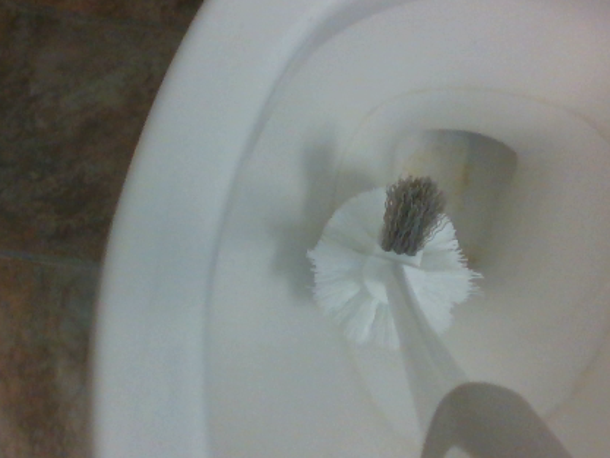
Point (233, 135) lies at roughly 322 millimetres from the camera.
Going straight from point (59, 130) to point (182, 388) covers 429 millimetres.
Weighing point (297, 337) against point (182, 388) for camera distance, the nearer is point (182, 388).
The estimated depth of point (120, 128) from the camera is 698 millimetres.
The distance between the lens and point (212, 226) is 319 millimetres.
